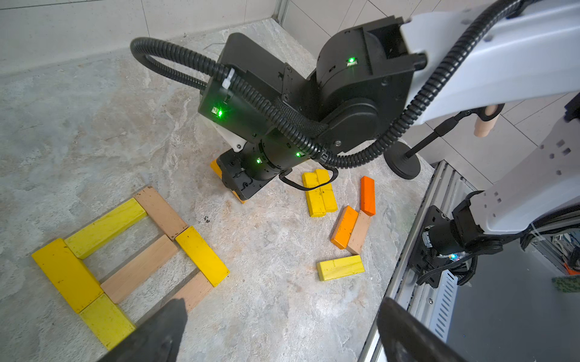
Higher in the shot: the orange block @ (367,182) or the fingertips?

The orange block @ (367,182) is higher in the shot.

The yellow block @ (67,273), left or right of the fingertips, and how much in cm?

From here, 25.8 centimetres to the left.

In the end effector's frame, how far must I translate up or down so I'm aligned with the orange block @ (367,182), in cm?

The gripper's vertical error to the orange block @ (367,182), expressed in its own frame, is 11.6 centimetres down.

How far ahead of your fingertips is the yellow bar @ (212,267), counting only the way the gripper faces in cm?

Around 15.3 centimetres forward.

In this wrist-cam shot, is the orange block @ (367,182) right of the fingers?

yes

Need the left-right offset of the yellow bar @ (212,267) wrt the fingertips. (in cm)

10.0 centimetres to the left to line up with the yellow bar @ (212,267).

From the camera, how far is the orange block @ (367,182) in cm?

I'd say 47.8 centimetres.

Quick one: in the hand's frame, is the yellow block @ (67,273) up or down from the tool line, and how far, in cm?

For the arm to point straight at the yellow block @ (67,273), its up/down shift in the end effector's frame is 10.6 centimetres down.

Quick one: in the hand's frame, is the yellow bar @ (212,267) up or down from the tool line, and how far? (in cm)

The gripper's vertical error to the yellow bar @ (212,267), expressed in its own frame, is 14.0 centimetres down.

